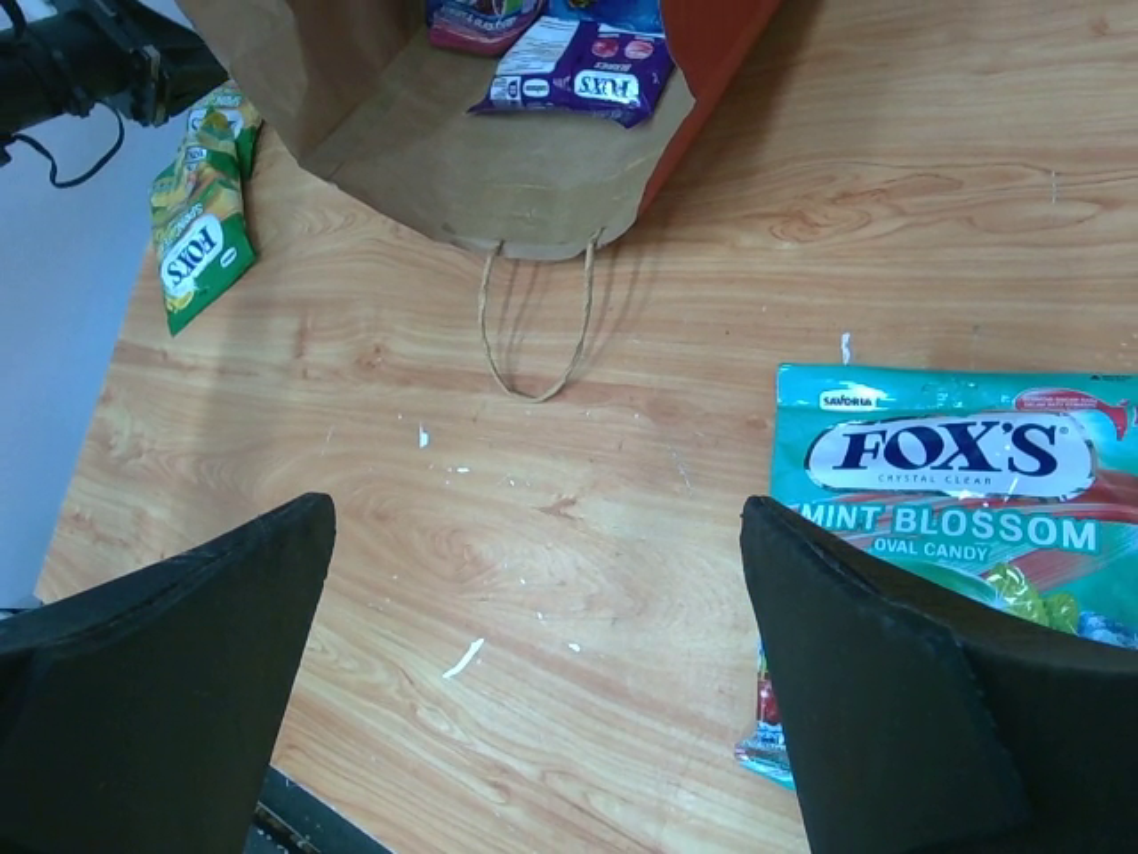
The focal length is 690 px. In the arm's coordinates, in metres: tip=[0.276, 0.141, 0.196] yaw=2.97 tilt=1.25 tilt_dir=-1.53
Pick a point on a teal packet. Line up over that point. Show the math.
Teal packet: pixel (989, 484)
Going straight down, the gripper lands at: (775, 583)
Error right in the picture ≈ 0.085 m
Error up in the picture ≈ 0.028 m
Picture right, in the arm's axes = (cos(yaw), sin(yaw)) = (cos(2.97), sin(2.97)) = (-0.985, 0.171)
Picture up, in the arm's axes = (-sin(yaw), cos(yaw)) = (-0.171, -0.985)
Move = error right × picture right + error up × picture up = 0.085 × (-0.985, 0.171) + 0.028 × (-0.171, -0.985) = (-0.089, -0.013) m
Target = tip + move = (0.276, 0.141) + (-0.089, -0.013) = (0.187, 0.128) m
Length of the move = √((-0.089)² + (-0.013)²) = 0.090 m
Lined up already (within 0.02 m)? 0.090 ≥ 0.02, so no
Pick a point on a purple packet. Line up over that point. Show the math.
Purple packet: pixel (578, 66)
Going straight down, the gripper lands at: (775, 583)
Error right in the picture ≈ -0.079 m
Error up in the picture ≈ 0.299 m
Picture right, in the arm's axes = (cos(yaw), sin(yaw)) = (cos(2.97), sin(2.97)) = (-0.985, 0.171)
Picture up, in the arm's axes = (-sin(yaw), cos(yaw)) = (-0.171, -0.985)
Move = error right × picture right + error up × picture up = -0.079 × (-0.985, 0.171) + 0.299 × (-0.171, -0.985) = (0.027, -0.308) m
Target = tip + move = (0.276, 0.141) + (0.027, -0.308) = (0.303, -0.167) m
Length of the move = √(0.027² + (-0.308)²) = 0.309 m
Lined up already (within 0.02 m)? 0.309 ≥ 0.02, so no
